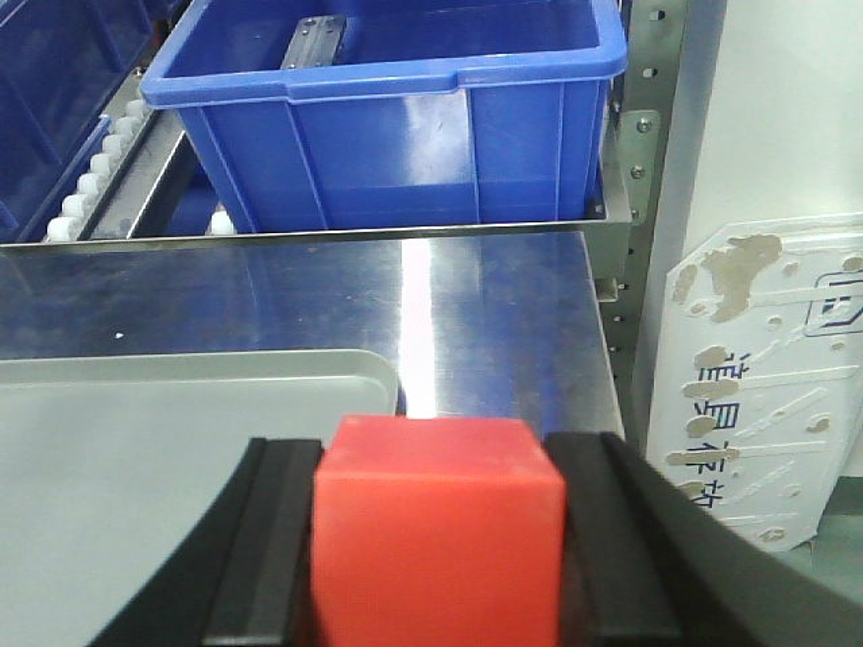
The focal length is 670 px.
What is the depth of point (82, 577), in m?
0.36
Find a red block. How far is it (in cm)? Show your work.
Pixel: (433, 539)
Opposite edges: (312, 531), (565, 531)
Apparent size = 565 - 312 = 253 px
True size ≈ 3.4 cm
Depth = focal length × true size / apparent size = 670 × 3.4 / 253 = 9.0 cm
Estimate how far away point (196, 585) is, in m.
0.08
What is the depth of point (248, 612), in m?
0.07
